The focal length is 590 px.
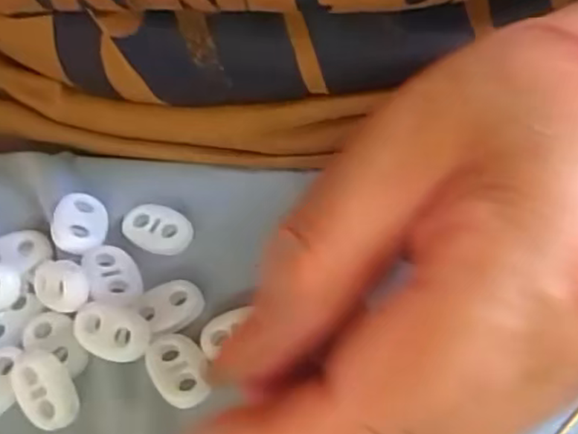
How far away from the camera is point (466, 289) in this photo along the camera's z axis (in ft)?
0.265

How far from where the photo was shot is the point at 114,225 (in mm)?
203

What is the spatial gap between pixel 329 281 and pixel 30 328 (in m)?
0.117

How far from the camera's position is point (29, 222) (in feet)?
0.697

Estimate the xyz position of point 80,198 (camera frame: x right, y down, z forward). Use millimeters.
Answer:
(-63, -4, 204)

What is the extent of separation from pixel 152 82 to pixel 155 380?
0.090m

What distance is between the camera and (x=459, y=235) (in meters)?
0.085

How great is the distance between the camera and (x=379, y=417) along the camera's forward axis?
0.079 metres

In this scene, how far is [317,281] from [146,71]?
11.2 centimetres

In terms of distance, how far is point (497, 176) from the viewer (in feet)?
0.300

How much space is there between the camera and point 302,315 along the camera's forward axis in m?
0.104

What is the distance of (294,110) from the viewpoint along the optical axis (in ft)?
0.636

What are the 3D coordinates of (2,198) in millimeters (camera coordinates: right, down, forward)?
(-92, -4, 219)

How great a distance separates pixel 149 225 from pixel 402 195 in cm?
11.4

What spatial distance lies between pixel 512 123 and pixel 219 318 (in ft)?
0.356

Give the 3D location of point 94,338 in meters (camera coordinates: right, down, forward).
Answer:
(-0.053, 0.035, 0.174)

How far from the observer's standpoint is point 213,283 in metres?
0.187
